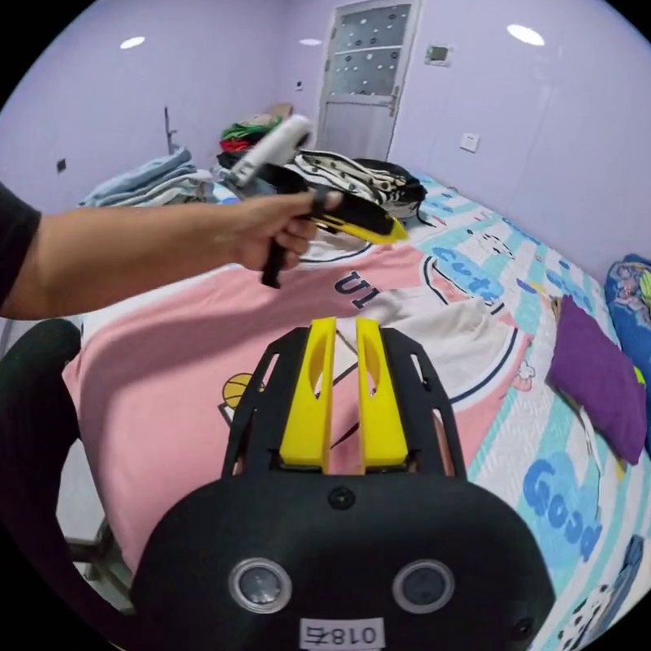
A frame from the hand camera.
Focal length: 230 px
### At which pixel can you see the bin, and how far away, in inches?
This photo doesn't show any bin.

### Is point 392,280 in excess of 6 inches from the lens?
Yes.

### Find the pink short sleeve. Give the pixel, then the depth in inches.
183,380, 8 inches

